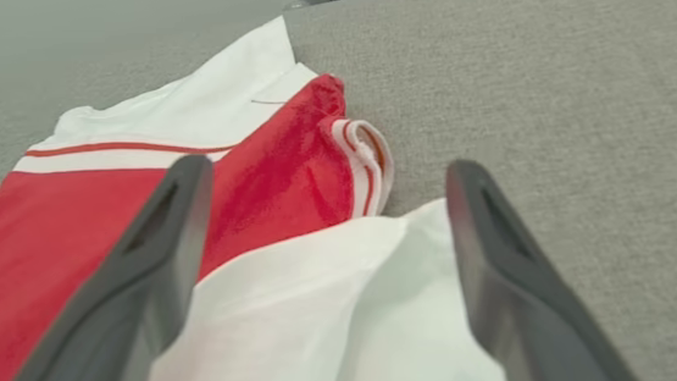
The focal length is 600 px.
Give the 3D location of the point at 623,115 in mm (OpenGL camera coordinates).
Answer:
(105, 28, -218)

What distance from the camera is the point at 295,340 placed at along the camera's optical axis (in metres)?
0.156

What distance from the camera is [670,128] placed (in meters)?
0.207

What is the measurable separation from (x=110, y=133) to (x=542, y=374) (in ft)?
0.825

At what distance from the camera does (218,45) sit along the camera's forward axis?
1.213 feet

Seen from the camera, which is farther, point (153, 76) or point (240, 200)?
point (153, 76)

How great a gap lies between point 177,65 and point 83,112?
70 mm

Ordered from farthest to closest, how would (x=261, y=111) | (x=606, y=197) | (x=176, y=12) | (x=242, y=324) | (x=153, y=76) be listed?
(x=176, y=12) > (x=153, y=76) > (x=261, y=111) > (x=606, y=197) > (x=242, y=324)

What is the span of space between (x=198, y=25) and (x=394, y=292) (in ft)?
2.043

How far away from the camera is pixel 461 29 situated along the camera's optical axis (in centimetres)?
29.6

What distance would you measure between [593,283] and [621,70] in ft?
0.359

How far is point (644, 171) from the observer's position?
0.196 metres

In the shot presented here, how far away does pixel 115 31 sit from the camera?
2.350 ft

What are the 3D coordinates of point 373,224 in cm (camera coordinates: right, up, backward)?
(1.0, -0.9, -16.6)

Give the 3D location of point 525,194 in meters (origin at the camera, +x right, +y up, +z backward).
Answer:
(0.062, -0.001, -0.201)

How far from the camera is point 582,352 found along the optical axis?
7.0cm

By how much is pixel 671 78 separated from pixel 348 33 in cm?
16.8

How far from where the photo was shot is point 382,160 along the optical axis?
191 millimetres

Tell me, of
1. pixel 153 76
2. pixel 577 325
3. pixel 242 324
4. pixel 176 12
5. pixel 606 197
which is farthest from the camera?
pixel 176 12

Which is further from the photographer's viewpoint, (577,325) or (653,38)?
(653,38)

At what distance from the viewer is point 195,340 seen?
0.540 feet

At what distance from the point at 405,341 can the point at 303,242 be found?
0.132 ft

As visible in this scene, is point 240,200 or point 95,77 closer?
point 240,200
